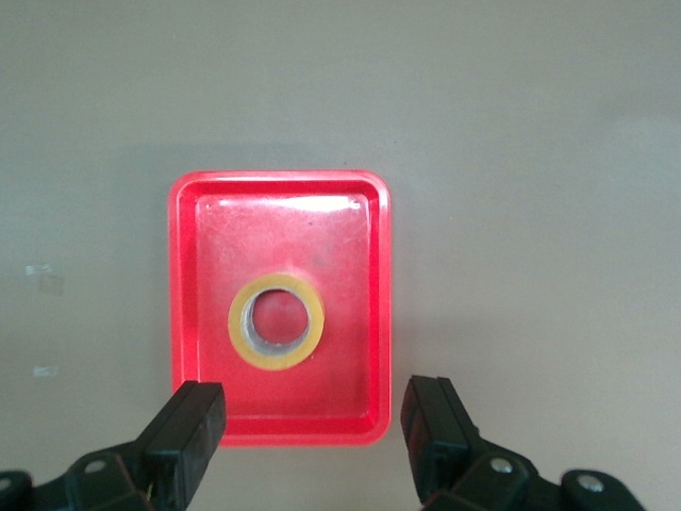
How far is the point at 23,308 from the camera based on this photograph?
524 mm

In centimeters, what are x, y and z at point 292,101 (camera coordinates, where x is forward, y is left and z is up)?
(51.5, 6.4, 19.5)

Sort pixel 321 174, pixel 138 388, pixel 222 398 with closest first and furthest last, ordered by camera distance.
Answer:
pixel 222 398 < pixel 321 174 < pixel 138 388

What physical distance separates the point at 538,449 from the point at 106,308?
589 mm

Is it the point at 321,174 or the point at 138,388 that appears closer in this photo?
the point at 321,174

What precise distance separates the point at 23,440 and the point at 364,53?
66.1 cm

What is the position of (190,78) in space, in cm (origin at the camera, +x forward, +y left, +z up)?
(51.4, 19.1, 22.5)

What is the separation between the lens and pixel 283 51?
51.3 cm

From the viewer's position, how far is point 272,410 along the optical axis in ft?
1.738

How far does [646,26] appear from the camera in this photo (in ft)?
1.681

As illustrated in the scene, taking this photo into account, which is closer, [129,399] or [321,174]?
[321,174]

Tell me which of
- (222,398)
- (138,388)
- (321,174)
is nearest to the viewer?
(222,398)

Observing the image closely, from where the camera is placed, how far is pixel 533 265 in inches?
20.59

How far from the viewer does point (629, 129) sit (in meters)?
0.517

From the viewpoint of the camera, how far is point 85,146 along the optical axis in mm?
517

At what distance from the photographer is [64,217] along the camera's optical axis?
52.0cm

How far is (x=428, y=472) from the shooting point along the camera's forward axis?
0.537 feet

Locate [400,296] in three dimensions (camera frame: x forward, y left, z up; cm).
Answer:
(52.5, -7.3, -5.0)

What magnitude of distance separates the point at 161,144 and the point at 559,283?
536mm

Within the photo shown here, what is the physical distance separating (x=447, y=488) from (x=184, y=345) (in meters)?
0.418

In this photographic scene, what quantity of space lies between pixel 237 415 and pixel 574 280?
0.466 meters

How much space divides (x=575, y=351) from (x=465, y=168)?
0.903 ft

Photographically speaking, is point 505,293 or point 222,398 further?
point 505,293
